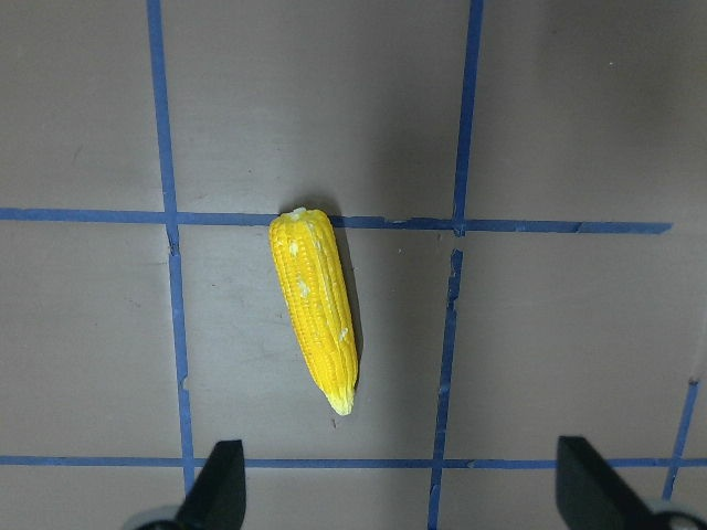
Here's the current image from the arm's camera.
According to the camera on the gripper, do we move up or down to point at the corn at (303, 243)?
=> Up
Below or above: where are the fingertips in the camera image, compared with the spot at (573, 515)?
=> Above
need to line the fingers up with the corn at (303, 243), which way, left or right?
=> Left
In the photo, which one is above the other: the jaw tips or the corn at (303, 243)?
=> The corn at (303, 243)
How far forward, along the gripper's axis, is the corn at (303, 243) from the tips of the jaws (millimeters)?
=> 224 mm
